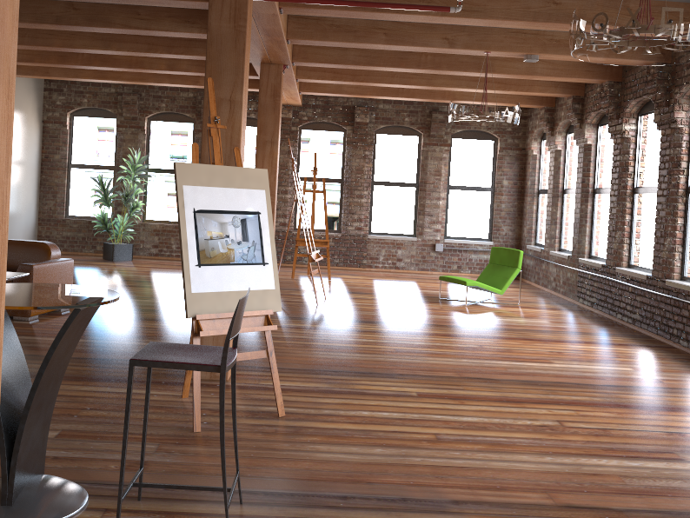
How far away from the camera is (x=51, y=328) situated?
7330 mm

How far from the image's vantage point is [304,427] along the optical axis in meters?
4.74

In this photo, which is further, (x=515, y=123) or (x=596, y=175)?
(x=596, y=175)

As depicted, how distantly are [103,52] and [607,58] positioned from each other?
7.29 m

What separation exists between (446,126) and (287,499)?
11.9m

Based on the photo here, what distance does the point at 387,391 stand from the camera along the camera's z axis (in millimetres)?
5722

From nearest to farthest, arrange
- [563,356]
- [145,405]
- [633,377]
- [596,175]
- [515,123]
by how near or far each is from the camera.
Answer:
[145,405]
[633,377]
[563,356]
[515,123]
[596,175]

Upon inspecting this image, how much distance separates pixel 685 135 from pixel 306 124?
312 inches

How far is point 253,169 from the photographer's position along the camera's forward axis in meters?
5.05

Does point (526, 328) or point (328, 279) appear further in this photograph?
point (328, 279)

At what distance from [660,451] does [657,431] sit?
1.46 ft

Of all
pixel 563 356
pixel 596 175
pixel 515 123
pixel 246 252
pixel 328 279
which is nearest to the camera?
pixel 246 252

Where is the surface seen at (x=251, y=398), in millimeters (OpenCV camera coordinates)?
(-638, 948, 5317)

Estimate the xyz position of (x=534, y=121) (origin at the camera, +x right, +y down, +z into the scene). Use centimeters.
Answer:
(352, -257, 1425)

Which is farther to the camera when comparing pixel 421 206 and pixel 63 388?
pixel 421 206

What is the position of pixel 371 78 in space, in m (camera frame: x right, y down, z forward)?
(0.40, -2.69, 11.37)

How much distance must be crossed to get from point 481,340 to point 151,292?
452 cm

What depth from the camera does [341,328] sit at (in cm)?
826

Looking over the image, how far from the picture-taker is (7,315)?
3.50 metres

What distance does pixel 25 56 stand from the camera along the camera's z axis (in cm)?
1120

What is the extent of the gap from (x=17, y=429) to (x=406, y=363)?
399 cm

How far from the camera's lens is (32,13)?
831cm

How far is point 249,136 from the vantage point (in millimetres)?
14905
